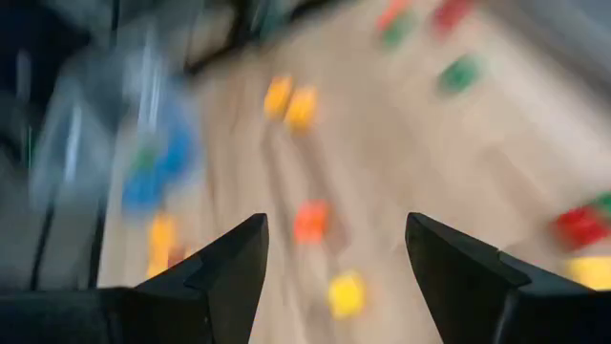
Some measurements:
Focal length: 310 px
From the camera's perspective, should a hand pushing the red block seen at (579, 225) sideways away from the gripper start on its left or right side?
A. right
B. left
B
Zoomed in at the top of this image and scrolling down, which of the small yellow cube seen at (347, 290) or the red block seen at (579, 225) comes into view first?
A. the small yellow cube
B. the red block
B
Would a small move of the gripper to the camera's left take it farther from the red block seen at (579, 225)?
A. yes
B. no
A
